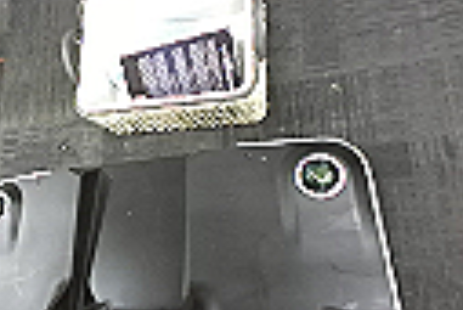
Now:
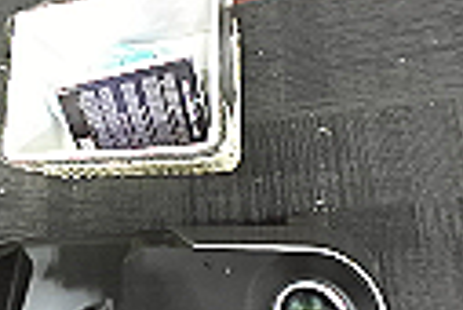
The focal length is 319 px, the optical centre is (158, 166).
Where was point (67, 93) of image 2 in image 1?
[128, 58]
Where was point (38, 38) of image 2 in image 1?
[102, 18]
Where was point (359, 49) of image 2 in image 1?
[363, 21]
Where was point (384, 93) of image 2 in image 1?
[384, 55]
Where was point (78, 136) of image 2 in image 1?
[136, 94]
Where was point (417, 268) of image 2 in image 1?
[409, 189]
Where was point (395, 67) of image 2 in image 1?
[393, 34]
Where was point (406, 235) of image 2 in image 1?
[401, 165]
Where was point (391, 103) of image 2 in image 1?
[390, 64]
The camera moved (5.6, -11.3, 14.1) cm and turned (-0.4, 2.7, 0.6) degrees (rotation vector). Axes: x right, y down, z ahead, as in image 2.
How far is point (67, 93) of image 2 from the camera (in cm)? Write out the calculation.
Match in image 1: (128, 58)
Lens distortion: small
Without the rotation = (128, 58) rotated by (0.4, -2.7, -0.6) degrees = (112, 55)
Disparity in x = 112 - 67 = 45 px
Pixels from centre = 112 - 158 = -46 px
Depth = (focal length · move right - pixels from centre · move ahead) / disparity = (319 · 5.6 - (-46) · 14.1) / 45 = (1786.4 - (-648.6)) / 45 = 2435 / 45 = 54.1 cm
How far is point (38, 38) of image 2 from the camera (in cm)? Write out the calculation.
Match in image 1: (102, 18)
Lens distortion: small
Without the rotation = (102, 18) rotated by (0.4, -2.7, -0.6) degrees = (85, 15)
Disparity in x = 85 - 38 = 47 px
Pixels from centre = 85 - 158 = -73 px
Depth = (focal length · move right - pixels from centre · move ahead) / disparity = (319 · 5.6 - (-73) · 14.1) / 47 = (1786.4 - (-1029.3)) / 47 = 2815.7 / 47 = 59.9 cm
